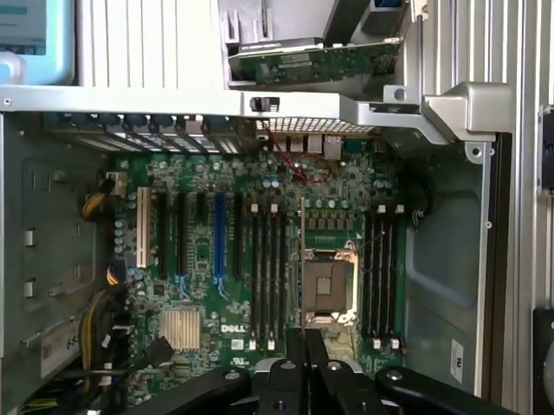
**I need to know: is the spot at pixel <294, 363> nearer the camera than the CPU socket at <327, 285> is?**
yes

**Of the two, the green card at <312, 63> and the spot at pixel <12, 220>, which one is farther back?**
the green card at <312, 63>

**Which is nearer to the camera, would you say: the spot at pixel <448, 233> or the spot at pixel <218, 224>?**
the spot at pixel <448, 233>

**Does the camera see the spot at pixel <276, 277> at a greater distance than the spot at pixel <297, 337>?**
yes

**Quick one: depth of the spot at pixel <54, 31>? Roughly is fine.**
35 centimeters

